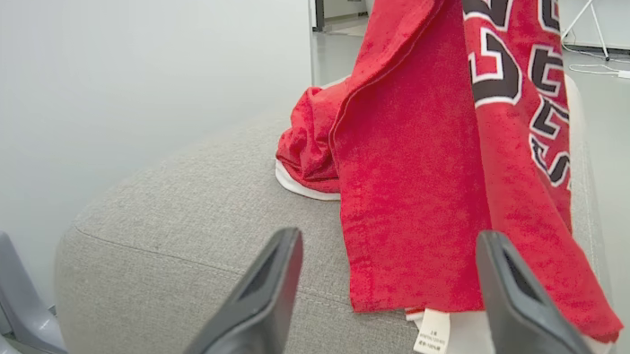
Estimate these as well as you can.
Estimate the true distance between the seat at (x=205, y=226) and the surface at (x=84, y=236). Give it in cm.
13.2 centimetres
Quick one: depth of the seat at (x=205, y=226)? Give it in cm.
41.9 centimetres
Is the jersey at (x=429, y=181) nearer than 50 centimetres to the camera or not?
yes
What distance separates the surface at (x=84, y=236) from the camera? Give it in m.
0.459 metres
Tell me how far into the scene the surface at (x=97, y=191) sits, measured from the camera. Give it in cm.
79.2 centimetres
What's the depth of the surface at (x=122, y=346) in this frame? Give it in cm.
42.7 centimetres
